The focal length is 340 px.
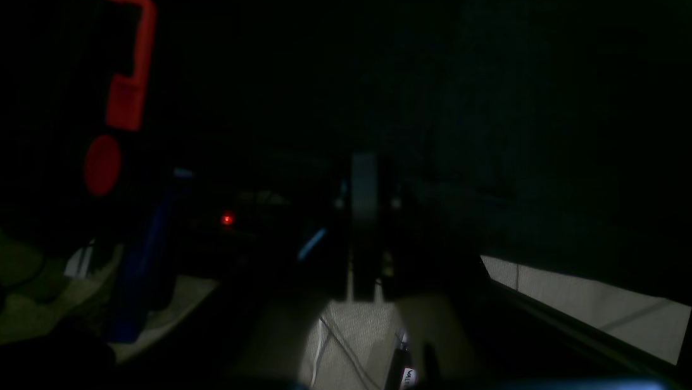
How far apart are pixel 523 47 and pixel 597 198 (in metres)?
0.088

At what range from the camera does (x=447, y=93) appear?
0.167 meters

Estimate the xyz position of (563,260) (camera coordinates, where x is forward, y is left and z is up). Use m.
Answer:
(0.173, -0.113, -0.034)

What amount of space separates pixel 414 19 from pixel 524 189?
0.329 feet

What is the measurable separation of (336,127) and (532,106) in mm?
100

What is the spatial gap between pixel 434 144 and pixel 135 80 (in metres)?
0.132

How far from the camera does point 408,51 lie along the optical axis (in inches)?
6.48

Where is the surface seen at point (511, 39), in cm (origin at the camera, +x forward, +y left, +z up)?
(16.9, -8.4, 7.9)

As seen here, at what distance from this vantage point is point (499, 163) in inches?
6.66

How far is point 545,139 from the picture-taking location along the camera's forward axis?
0.171 meters

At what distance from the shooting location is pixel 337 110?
0.162 metres

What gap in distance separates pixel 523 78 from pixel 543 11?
0.037 metres

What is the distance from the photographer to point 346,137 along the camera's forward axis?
163 millimetres

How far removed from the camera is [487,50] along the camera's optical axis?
0.168m

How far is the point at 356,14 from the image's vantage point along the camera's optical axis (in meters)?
0.162

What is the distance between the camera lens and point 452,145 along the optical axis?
0.167 m

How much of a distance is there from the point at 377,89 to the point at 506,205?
0.086 m

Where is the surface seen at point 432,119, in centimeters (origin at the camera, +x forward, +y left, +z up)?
(16.6, -4.2, 3.7)
